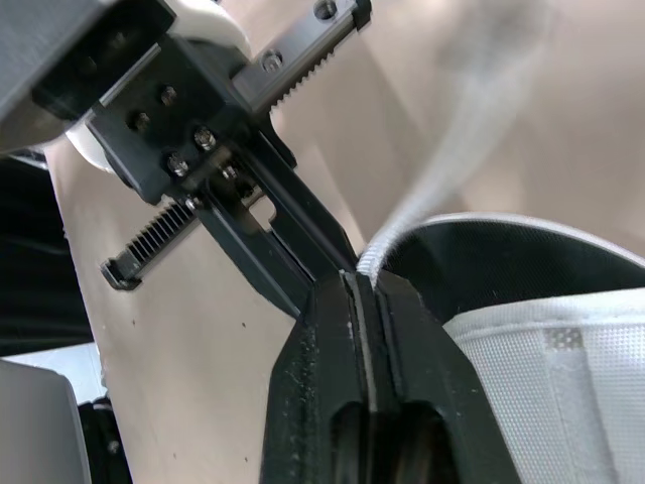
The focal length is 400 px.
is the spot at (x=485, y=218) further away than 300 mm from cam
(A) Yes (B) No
B
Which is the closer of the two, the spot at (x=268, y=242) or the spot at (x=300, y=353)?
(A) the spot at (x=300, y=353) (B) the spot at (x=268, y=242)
A
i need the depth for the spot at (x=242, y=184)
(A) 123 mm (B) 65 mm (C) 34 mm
A
